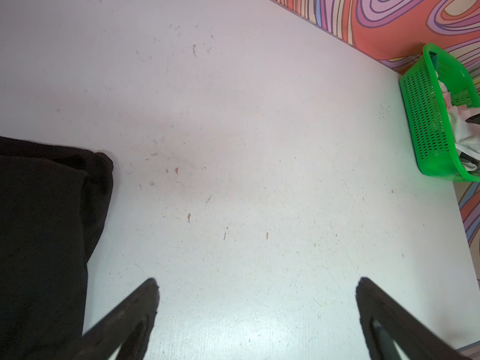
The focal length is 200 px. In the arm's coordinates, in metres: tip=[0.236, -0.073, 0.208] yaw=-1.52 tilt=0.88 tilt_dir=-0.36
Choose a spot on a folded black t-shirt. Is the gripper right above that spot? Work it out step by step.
Folded black t-shirt: at (27, 217)
Going straight down, the gripper lands at: (187, 264)
Offset right in the picture ≈ -0.144 m
Offset up in the picture ≈ 0.043 m
Picture right, in the arm's axes = (cos(yaw), sin(yaw)) = (cos(-1.52), sin(-1.52)) = (0.051, -0.999)
Picture up, in the arm's axes = (-sin(yaw), cos(yaw)) = (0.999, 0.051)
Move = offset right * picture right + offset up * picture up = -0.144 * (0.051, -0.999) + 0.043 * (0.999, 0.051) = (0.036, 0.146) m
Target = tip + move = (0.236, -0.073) + (0.036, 0.146) = (0.272, 0.073) m
Distance to move = sqrt(0.036^2 + 0.146^2) = 0.150 m
Lined up (within 0.02 m)? 0.150 >= 0.02, so no
